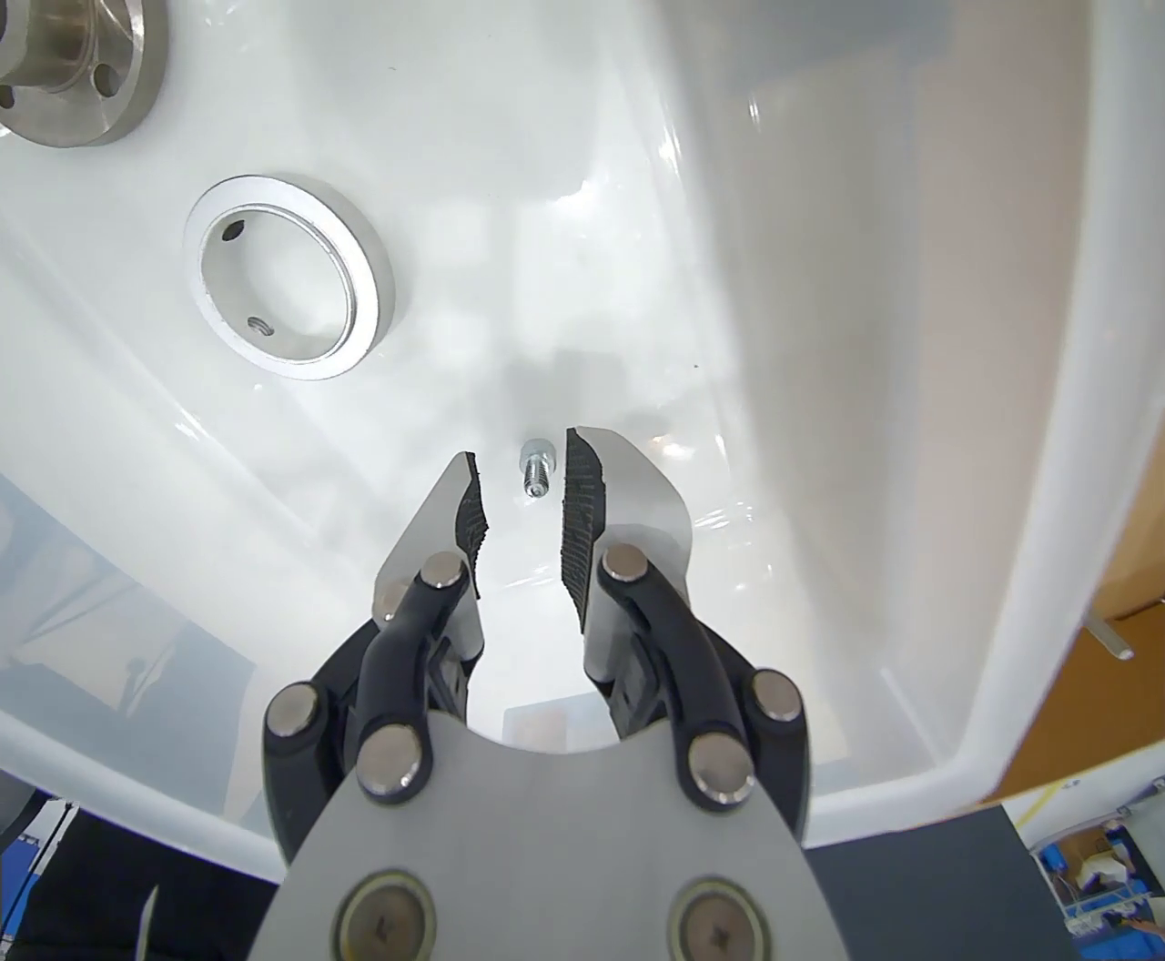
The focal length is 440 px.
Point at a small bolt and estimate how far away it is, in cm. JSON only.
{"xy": [536, 468], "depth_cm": 14.4}
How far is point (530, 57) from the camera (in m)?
0.088
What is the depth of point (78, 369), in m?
0.135
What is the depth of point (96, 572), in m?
0.190
